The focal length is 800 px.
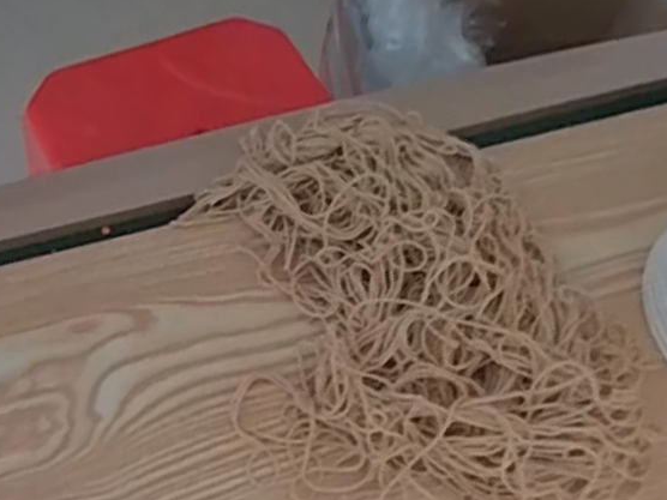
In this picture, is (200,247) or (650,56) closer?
(200,247)

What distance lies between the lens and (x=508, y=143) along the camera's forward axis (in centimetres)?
57.3

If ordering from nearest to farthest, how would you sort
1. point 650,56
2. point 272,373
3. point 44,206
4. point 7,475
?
point 7,475 < point 272,373 < point 44,206 < point 650,56

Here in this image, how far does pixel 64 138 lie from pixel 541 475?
581 mm

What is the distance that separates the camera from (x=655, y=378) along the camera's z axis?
1.576 feet

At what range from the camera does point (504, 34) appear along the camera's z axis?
1044 mm

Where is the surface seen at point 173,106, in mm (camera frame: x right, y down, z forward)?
(-172, -154, 850)

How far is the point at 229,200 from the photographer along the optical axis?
50.2cm

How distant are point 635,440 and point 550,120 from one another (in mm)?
254

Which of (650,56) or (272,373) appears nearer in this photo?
(272,373)

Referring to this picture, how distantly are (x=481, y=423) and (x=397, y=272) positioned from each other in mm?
96

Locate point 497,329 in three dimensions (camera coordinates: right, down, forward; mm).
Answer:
(89, 43, 443)

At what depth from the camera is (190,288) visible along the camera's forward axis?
0.477 meters

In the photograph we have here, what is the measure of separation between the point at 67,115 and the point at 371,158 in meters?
0.425

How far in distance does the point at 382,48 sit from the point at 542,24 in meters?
0.265

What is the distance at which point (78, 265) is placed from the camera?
47.6cm

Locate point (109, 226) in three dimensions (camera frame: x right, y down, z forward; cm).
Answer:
(-14.2, -1.5, 50.1)

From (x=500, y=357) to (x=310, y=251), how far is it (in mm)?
126

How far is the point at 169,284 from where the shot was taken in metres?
0.476

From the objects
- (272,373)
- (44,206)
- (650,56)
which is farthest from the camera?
(650,56)

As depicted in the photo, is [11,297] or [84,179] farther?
[84,179]

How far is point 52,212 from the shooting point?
0.497m

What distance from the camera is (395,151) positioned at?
482mm
